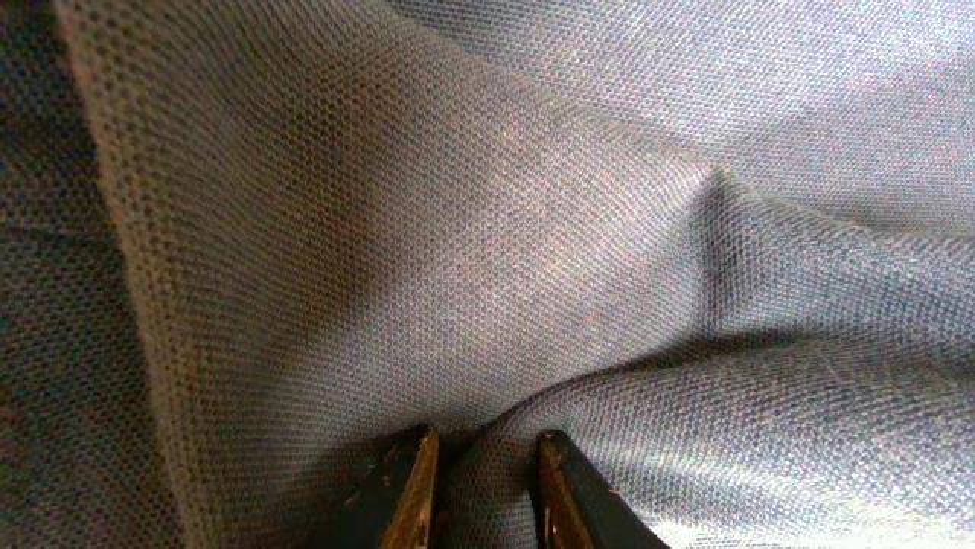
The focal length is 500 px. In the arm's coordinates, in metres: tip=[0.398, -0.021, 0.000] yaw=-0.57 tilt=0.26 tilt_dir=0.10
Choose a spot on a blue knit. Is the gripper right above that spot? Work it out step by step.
Blue knit: at (533, 229)
Going straight down, the gripper lands at: (484, 451)
Gap right in the picture ≈ 0.007 m
Gap up in the picture ≈ 0.044 m
Picture right, in the arm's axes = (cos(yaw), sin(yaw)) = (cos(-0.57), sin(-0.57)) = (0.842, -0.540)
Picture up, in the arm's axes = (-sin(yaw), cos(yaw)) = (0.540, 0.842)
Move = gap right * picture right + gap up * picture up = 0.007 * (0.842, -0.540) + 0.044 * (0.540, 0.842) = (0.030, 0.033) m
New position = tip + move = (0.398, -0.021) + (0.030, 0.033) = (0.428, 0.012) m
Distance to move = sqrt(0.030^2 + 0.033^2) = 0.045 m
Lined up (within 0.02 m)? 0.045 >= 0.02, so no
